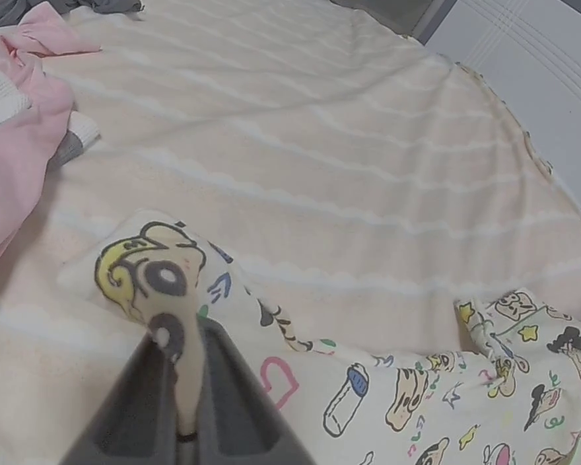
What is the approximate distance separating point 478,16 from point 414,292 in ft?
3.478

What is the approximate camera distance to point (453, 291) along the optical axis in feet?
1.250

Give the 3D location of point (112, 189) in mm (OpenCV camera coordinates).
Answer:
(-128, -28, 226)

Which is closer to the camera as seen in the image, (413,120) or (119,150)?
(119,150)

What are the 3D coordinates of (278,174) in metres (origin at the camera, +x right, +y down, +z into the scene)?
(-0.011, -0.056, 0.338)

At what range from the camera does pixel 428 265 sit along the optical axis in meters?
0.382

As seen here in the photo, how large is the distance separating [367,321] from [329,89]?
0.353 meters

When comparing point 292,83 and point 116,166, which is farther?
point 292,83

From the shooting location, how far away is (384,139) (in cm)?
49.2

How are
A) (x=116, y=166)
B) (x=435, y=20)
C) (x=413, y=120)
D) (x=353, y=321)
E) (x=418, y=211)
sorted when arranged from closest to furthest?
(x=116, y=166)
(x=353, y=321)
(x=418, y=211)
(x=413, y=120)
(x=435, y=20)

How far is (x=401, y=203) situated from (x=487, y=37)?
2.909 feet

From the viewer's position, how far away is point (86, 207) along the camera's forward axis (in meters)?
0.207

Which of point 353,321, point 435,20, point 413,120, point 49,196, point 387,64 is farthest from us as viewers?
point 435,20

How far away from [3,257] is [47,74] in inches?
6.61

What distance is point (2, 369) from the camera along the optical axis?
0.136 m

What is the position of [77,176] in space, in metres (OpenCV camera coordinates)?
(-0.151, -0.036, 0.212)

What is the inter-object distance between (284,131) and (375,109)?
0.217 m

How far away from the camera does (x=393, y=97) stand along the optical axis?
22.29 inches

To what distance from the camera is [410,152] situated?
50.1cm

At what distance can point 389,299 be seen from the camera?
327mm

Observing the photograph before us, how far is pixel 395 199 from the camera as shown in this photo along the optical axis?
0.420 m

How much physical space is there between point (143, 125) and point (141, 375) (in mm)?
263

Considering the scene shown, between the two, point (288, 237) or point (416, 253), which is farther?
point (416, 253)
